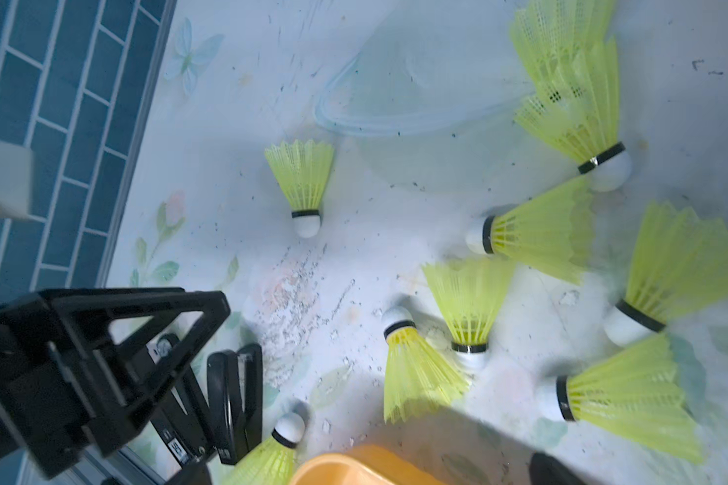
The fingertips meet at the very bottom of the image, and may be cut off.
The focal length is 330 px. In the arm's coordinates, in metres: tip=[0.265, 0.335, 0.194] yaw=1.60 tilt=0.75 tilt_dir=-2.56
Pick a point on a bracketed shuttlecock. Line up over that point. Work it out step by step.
Bracketed shuttlecock: pixel (626, 394)
Where the gripper would land: (460, 391)
Error right in the picture ≈ 0.094 m
Error up in the picture ≈ 0.006 m
Picture right, in the arm's axes = (cos(yaw), sin(yaw)) = (cos(1.60), sin(1.60)) = (-0.029, 1.000)
Picture up, in the arm's axes = (-sin(yaw), cos(yaw)) = (-1.000, -0.029)
Move = error right · picture right + error up · picture up = 0.094 · (-0.029, 1.000) + 0.006 · (-1.000, -0.029) = (-0.009, 0.094) m
New position = tip + move = (0.265, 0.335) + (-0.009, 0.094) = (0.256, 0.429) m
Distance to move = √((-0.009)² + 0.094²) = 0.094 m
Lined up before moving (within 0.02 m)? 0.094 ≥ 0.02, so no
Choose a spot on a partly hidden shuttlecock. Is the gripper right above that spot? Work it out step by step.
Partly hidden shuttlecock: pixel (544, 233)
Where the gripper would land: (460, 391)
Error right in the picture ≈ 0.059 m
Error up in the picture ≈ 0.095 m
Picture right, in the arm's axes = (cos(yaw), sin(yaw)) = (cos(1.60), sin(1.60)) = (-0.029, 1.000)
Picture up, in the arm's axes = (-sin(yaw), cos(yaw)) = (-1.000, -0.029)
Move = error right · picture right + error up · picture up = 0.059 · (-0.029, 1.000) + 0.095 · (-1.000, -0.029) = (-0.097, 0.056) m
New position = tip + move = (0.265, 0.335) + (-0.097, 0.056) = (0.168, 0.391) m
Distance to move = √((-0.097)² + 0.056²) = 0.112 m
Lined up (within 0.02 m)? 0.112 ≥ 0.02, so no
